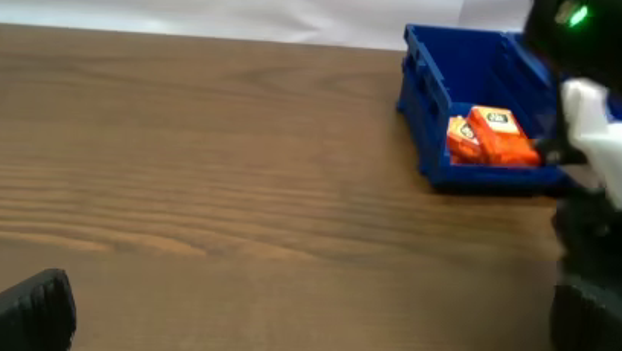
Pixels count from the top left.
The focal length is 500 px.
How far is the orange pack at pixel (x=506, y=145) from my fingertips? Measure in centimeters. about 32.3 centimeters
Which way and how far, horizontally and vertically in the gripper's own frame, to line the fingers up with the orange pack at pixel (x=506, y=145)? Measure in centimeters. right 14.0 centimeters, then down 11.1 centimeters
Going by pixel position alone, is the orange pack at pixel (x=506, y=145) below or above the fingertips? above
